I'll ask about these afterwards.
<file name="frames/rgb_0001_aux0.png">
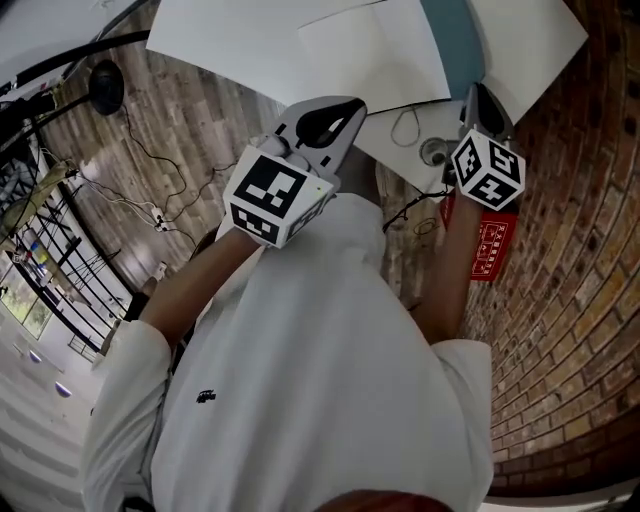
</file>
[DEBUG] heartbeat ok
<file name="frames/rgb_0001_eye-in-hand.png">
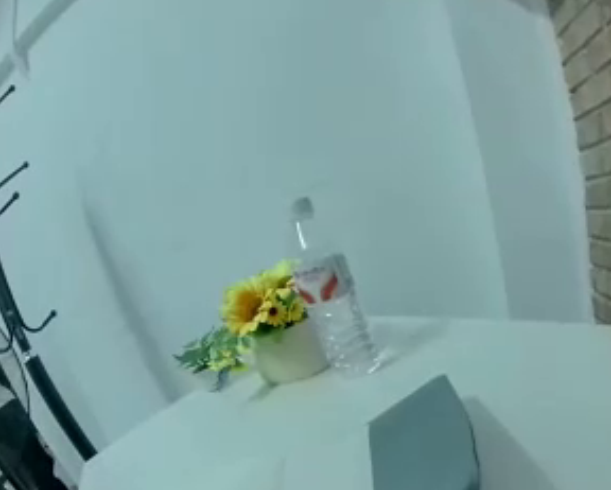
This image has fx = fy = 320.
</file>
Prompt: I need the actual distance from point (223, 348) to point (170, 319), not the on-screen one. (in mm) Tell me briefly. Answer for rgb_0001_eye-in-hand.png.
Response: About 723 millimetres.

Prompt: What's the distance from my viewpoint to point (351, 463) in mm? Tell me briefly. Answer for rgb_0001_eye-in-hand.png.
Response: 223 millimetres from the camera.

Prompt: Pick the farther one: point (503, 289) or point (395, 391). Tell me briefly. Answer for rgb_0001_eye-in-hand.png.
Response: Point (503, 289) sits farther back.

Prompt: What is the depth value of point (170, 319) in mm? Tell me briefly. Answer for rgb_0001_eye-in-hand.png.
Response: I'd say 1103 millimetres.

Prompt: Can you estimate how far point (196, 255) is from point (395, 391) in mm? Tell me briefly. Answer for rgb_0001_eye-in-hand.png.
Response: 841 millimetres or so.

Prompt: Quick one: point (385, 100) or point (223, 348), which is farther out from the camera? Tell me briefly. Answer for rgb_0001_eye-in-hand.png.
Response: It's point (385, 100).

